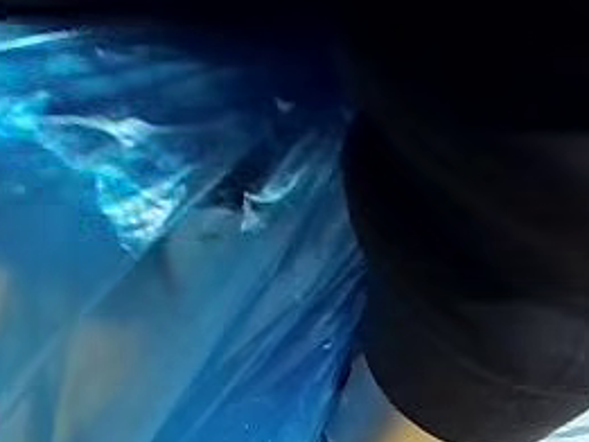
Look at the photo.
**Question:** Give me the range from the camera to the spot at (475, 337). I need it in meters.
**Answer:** 0.07 m

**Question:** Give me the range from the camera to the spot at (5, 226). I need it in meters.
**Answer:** 0.10 m

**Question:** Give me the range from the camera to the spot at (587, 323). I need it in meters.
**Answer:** 0.07 m

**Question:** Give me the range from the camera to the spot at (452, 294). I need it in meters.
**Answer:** 0.07 m

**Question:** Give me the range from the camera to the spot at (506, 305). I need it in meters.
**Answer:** 0.07 m

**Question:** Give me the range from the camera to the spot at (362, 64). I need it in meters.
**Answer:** 0.07 m

